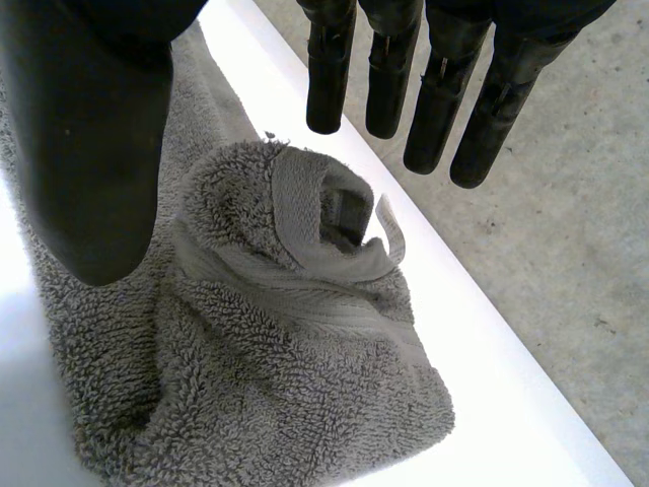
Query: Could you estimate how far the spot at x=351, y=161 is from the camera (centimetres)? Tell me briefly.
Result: The range from the camera to the spot at x=351, y=161 is 58.1 cm.
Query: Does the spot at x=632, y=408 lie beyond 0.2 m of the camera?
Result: Yes
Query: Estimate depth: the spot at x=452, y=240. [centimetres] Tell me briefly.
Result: From the lens, the spot at x=452, y=240 is about 66.0 cm away.
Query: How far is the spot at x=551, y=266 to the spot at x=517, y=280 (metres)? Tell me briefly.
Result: The distance of the spot at x=551, y=266 from the spot at x=517, y=280 is about 0.051 m.
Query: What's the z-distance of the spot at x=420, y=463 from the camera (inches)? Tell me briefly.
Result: From the lens, the spot at x=420, y=463 is about 12.6 in away.
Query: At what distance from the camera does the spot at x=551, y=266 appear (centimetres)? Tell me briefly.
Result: The distance between the lens and the spot at x=551, y=266 is 59.1 cm.
